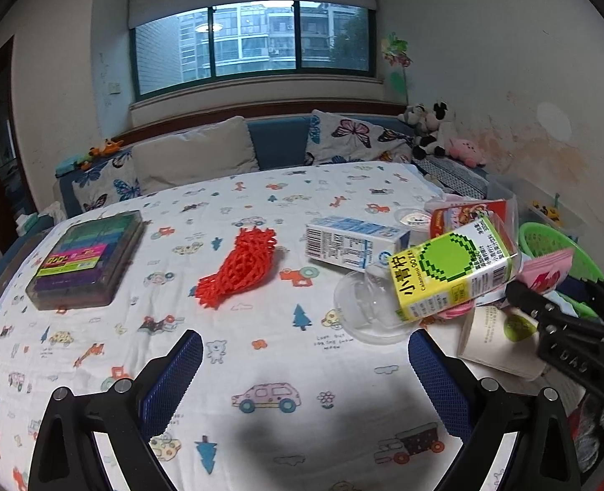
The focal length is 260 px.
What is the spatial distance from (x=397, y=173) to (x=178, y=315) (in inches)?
22.50

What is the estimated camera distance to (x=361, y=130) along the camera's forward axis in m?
1.208

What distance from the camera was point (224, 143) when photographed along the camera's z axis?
1084mm

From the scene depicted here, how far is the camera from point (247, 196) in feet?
1.610

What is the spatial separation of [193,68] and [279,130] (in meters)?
1.166

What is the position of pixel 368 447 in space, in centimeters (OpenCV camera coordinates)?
(4.8, 14.5, 13.8)

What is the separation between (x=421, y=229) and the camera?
0.338 metres

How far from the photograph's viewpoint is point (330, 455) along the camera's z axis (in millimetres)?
136

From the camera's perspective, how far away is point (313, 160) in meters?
1.233

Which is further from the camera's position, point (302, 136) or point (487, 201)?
point (302, 136)

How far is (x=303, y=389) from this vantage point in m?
0.183

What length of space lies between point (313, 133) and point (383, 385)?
48.62 inches

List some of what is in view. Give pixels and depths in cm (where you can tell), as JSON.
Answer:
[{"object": "bottle", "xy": [450, 277], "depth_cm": 17.2}, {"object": "blue-white milk carton", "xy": [354, 243], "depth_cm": 26.1}, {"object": "red mesh net", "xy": [241, 263]}]

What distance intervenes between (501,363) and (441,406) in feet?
0.507

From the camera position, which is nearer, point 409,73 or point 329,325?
point 329,325

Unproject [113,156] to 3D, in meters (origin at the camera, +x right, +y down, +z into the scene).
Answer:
(-1.012, -0.497, 1.043)

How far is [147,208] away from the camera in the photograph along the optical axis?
48.4cm

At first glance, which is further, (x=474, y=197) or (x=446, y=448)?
(x=474, y=197)
